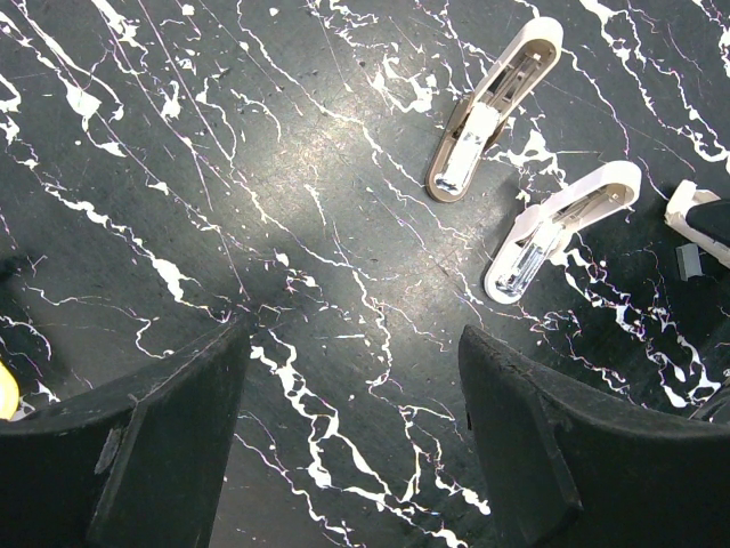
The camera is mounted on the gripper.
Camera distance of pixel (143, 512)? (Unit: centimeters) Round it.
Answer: I'd say 8 centimeters.
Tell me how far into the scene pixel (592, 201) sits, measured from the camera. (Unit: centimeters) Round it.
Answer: Maybe 25 centimeters.
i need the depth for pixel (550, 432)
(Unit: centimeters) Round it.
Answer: I'd say 8 centimeters.
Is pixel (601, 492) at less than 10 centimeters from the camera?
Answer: yes
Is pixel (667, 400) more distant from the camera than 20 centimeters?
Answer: yes
